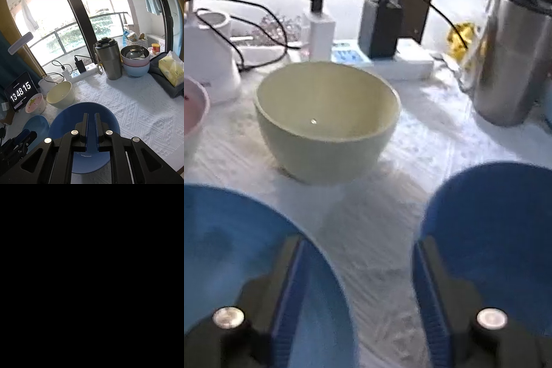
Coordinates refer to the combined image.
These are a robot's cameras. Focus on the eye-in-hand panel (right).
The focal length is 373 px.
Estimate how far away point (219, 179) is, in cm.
29.4
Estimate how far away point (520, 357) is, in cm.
6.4
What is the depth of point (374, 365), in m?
0.200
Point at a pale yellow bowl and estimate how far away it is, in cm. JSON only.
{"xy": [326, 117], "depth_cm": 35.2}
